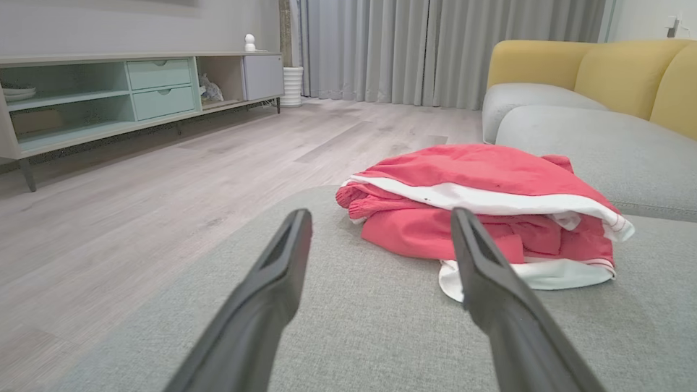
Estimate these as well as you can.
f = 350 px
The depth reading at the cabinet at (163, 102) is 1.95 meters.
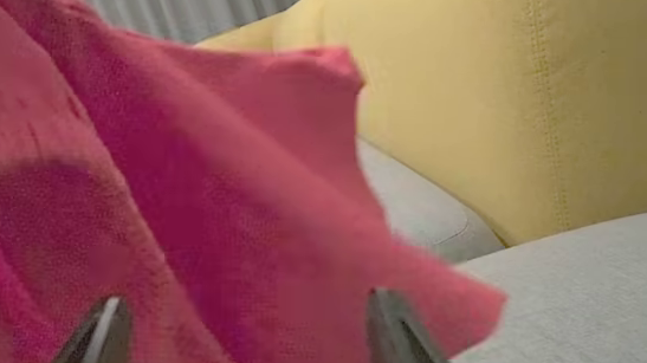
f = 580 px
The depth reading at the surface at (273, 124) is 0.18 meters.
